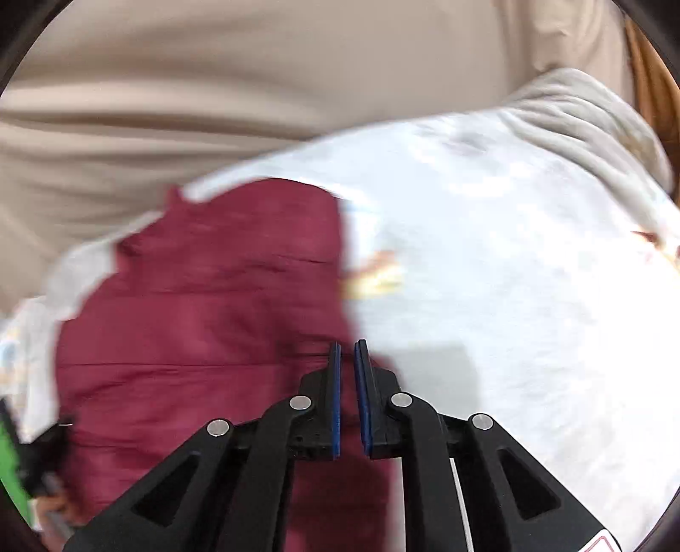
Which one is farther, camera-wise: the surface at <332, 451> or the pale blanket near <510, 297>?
the pale blanket near <510, 297>
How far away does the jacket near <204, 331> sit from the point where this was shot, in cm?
18.6 cm
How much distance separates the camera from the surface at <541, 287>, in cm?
16.6 cm
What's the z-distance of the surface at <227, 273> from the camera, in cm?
21.0 cm
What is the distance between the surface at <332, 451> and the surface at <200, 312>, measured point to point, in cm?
17.4 cm
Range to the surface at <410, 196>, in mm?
251 mm
